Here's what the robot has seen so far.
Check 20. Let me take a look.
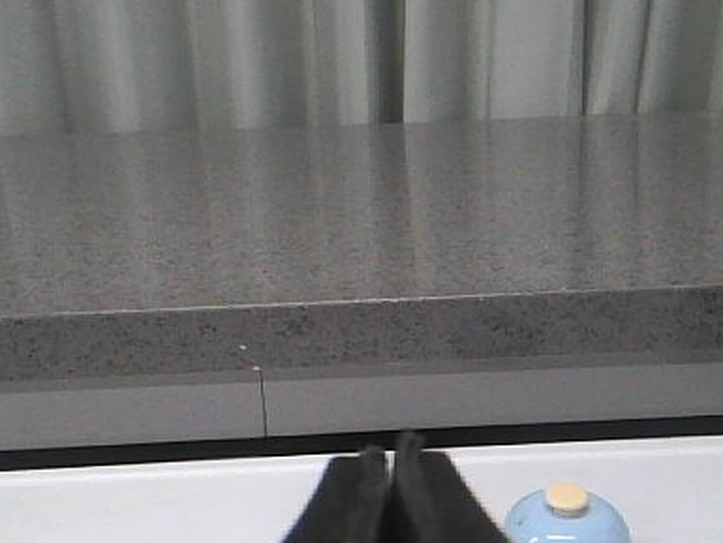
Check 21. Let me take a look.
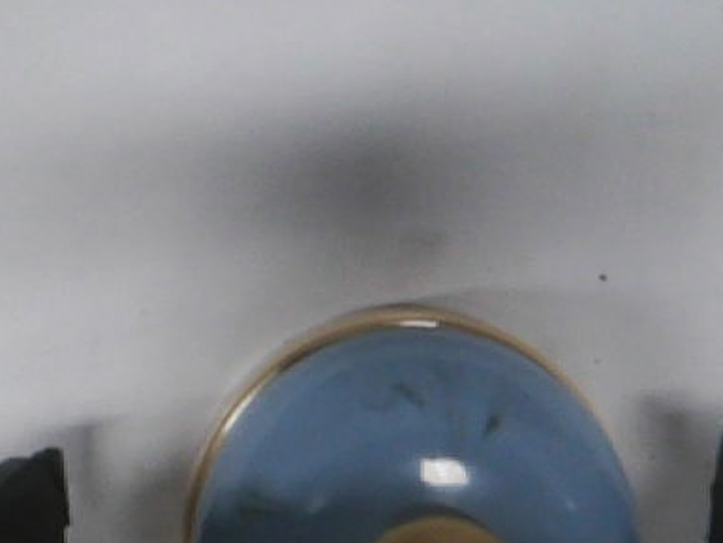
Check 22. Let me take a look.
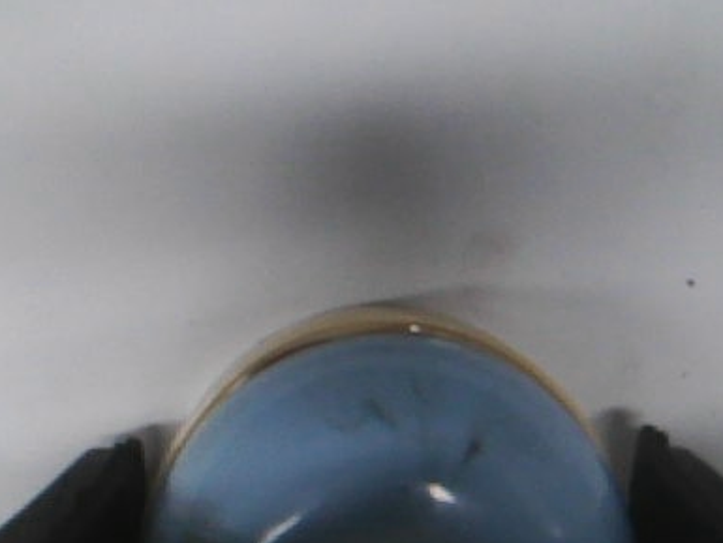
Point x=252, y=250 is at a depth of 12.9 cm.
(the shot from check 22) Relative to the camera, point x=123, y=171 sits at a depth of 12.8 cm.
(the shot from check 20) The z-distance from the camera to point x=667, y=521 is 46.2 cm.
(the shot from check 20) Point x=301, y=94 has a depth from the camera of 113.5 cm.
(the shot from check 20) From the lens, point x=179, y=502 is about 50.5 cm away.
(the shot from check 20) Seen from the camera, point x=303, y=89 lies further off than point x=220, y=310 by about 61.9 cm.
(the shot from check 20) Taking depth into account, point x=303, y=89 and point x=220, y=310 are 66.6 cm apart.
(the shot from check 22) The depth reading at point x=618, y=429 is 13.0 cm.
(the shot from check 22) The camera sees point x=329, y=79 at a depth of 13.0 cm.
